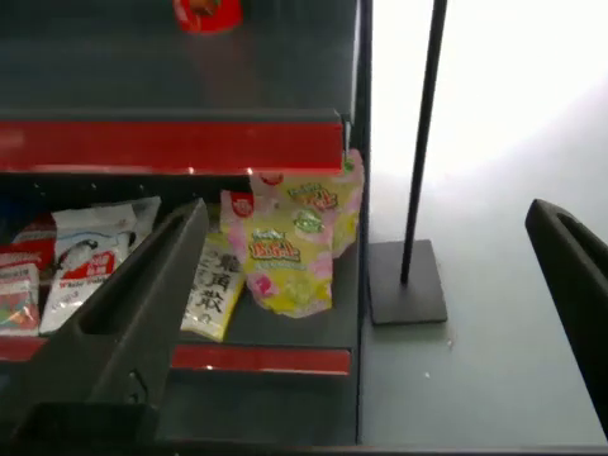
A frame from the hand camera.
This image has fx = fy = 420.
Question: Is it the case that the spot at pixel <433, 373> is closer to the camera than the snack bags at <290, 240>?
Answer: no

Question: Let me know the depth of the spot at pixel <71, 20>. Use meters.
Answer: 0.483 m

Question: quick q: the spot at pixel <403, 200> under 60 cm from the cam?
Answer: no

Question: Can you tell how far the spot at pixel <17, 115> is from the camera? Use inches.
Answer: 13.5 in

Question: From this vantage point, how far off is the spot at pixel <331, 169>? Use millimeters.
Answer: 319 mm

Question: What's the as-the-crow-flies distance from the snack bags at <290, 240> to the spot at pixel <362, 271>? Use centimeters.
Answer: 28.3 cm

